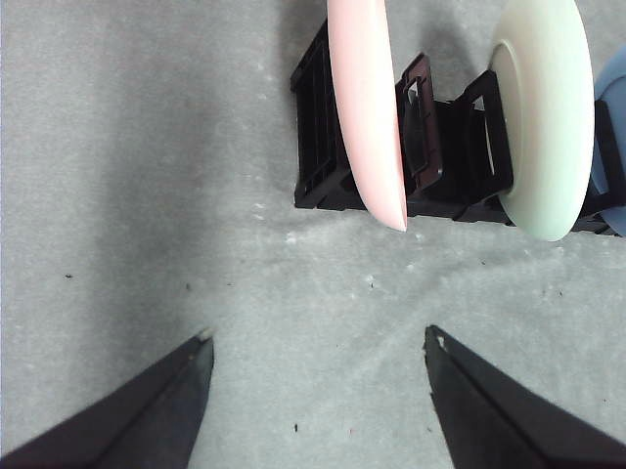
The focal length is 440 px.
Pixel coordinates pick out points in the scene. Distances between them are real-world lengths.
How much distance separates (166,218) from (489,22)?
43.8 cm

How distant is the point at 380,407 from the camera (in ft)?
1.124

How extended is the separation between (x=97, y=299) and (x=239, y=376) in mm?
106

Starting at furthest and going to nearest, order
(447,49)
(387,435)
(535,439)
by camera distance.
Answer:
(447,49)
(387,435)
(535,439)

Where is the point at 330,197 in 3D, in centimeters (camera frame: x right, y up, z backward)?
(0.8, 3.0, -35.0)

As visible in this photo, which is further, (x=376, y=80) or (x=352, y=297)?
(x=352, y=297)

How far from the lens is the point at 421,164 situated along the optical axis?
360 mm

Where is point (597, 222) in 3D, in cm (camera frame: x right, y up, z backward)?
(28.0, 1.3, -45.3)

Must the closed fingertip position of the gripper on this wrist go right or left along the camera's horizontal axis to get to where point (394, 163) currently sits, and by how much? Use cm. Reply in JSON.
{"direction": "right", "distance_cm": 4.1}

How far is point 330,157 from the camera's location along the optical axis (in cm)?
29.9

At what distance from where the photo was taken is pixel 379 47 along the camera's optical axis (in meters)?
0.236

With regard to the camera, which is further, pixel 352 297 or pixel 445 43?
pixel 445 43

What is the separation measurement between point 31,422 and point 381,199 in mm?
242

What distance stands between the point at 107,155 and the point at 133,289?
97mm

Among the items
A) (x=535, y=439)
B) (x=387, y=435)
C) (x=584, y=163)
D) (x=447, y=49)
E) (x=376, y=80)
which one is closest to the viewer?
(x=535, y=439)

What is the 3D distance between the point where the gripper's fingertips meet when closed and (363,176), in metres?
0.154

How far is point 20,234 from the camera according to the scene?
0.280 metres

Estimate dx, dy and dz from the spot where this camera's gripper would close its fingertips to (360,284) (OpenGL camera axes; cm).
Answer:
(3.2, -1.1, -24.1)

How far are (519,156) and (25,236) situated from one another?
33.9 cm

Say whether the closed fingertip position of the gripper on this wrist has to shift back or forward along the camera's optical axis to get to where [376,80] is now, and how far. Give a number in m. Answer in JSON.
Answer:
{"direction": "forward", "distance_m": 0.113}

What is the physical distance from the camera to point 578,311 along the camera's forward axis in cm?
45.1

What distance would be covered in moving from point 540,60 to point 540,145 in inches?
2.09

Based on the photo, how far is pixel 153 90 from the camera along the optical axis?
338 mm

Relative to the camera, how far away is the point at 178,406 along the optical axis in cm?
9.9

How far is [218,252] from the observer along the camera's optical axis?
0.326m

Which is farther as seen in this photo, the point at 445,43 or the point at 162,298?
the point at 445,43

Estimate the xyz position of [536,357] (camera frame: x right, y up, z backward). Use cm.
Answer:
(20.0, -11.3, -41.4)
